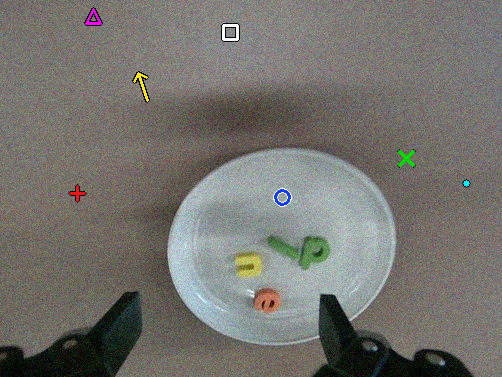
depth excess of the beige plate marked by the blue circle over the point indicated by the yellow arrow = 1.4 inches
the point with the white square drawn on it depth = 8.8 inches
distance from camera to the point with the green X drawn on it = 10.3 inches
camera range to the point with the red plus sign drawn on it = 10.5 inches
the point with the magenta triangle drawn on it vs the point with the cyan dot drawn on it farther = the point with the cyan dot drawn on it
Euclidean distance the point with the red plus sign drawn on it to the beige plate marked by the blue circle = 7.2 inches
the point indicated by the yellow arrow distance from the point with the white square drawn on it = 3.0 inches
